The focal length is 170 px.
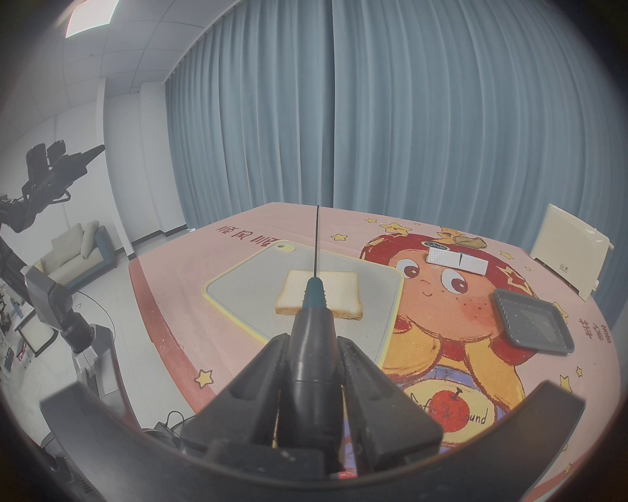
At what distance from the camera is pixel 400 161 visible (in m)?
0.81

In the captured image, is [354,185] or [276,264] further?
[354,185]

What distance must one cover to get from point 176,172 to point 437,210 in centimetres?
353.0

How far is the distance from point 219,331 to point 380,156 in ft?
3.46

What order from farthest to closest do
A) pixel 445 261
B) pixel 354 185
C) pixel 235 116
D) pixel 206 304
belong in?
pixel 235 116, pixel 354 185, pixel 445 261, pixel 206 304

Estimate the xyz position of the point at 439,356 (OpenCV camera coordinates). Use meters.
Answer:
(0.124, 0.104, 0.129)

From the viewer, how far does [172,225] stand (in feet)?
8.41

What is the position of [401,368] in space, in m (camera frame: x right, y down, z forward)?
(0.079, 0.107, 0.127)

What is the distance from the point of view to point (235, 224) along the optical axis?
0.49 metres

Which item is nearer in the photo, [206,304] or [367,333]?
[367,333]

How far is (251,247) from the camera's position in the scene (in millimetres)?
347

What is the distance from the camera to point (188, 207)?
244.3 cm

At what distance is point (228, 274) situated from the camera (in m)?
0.26

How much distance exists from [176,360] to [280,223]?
0.41 meters

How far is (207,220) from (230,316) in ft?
8.43

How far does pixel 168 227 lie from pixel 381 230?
3.55 m

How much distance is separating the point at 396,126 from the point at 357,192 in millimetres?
453

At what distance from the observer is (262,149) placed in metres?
1.23

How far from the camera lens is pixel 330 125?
89.2 centimetres

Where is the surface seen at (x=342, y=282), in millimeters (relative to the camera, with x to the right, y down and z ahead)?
(36, 41, 220)

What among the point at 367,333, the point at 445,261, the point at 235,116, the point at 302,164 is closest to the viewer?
the point at 367,333

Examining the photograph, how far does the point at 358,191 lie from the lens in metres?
1.00
